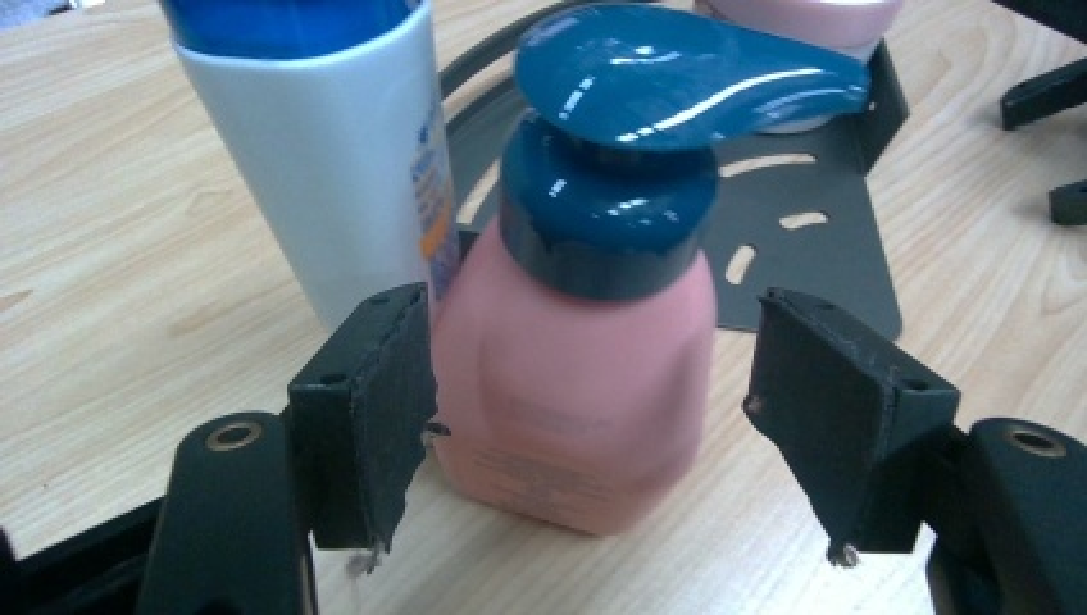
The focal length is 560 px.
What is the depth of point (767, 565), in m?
0.18
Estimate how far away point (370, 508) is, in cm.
7.1
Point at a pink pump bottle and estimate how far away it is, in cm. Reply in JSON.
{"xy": [575, 324], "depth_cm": 10.4}
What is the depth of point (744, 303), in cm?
23.4
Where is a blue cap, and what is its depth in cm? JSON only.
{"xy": [242, 29], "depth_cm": 7.0}
